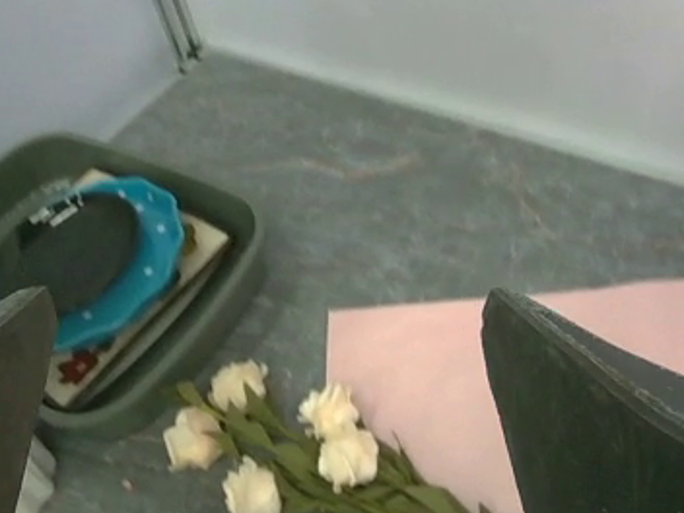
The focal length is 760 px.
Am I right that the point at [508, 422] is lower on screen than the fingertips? yes
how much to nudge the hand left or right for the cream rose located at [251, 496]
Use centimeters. 1.4 left
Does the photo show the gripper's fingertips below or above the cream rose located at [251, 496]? above
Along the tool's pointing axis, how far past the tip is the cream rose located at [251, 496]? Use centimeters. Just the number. 10.0
